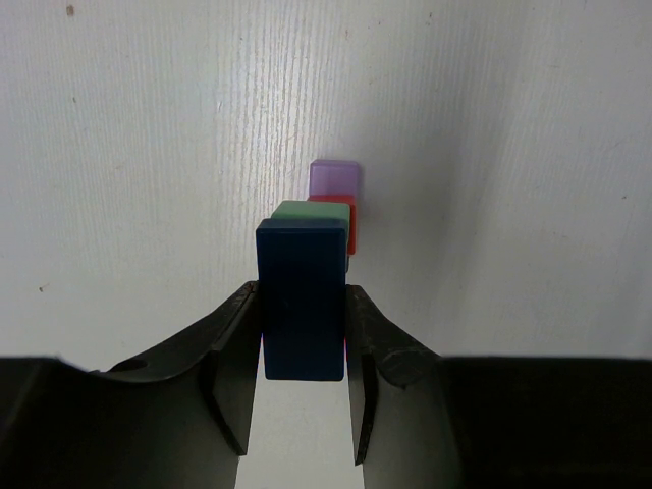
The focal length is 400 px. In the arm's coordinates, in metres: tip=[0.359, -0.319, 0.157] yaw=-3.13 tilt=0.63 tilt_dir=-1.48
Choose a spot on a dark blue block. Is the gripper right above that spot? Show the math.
Dark blue block: pixel (301, 306)
Where the gripper would land: (303, 293)
Offset right in the image: about 0.000 m
Offset up in the image: about -0.003 m
Image right, in the arm's axes = (cos(yaw), sin(yaw)) = (cos(-3.13), sin(-3.13)) = (-1.000, -0.012)
Image up, in the arm's axes = (-sin(yaw), cos(yaw)) = (0.012, -1.000)
Move = offset right * image right + offset up * image up = 0.000 * (-1.000, -0.012) + (-0.003) * (0.012, -1.000) = (0.000, 0.003) m
Goal = tip + move = (0.359, -0.319) + (0.000, 0.003) = (0.359, -0.316) m
Distance to move = sqrt(0.000^2 + 0.003^2) = 0.003 m
Lined up (within 0.02 m)? 0.003 < 0.02, so yes
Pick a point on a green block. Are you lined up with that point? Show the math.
Green block: pixel (311, 212)
Where the gripper would land: (303, 293)
Offset right in the image: about 0.002 m
Offset up in the image: about 0.028 m
Image right, in the arm's axes = (cos(yaw), sin(yaw)) = (cos(-3.13), sin(-3.13)) = (-1.000, -0.012)
Image up, in the arm's axes = (-sin(yaw), cos(yaw)) = (0.012, -1.000)
Move = offset right * image right + offset up * image up = 0.002 * (-1.000, -0.012) + 0.028 * (0.012, -1.000) = (-0.002, -0.028) m
Goal = tip + move = (0.359, -0.319) + (-0.002, -0.028) = (0.357, -0.347) m
Distance to move = sqrt((-0.002)^2 + (-0.028)^2) = 0.028 m
Lined up (within 0.02 m)? 0.028 >= 0.02, so no
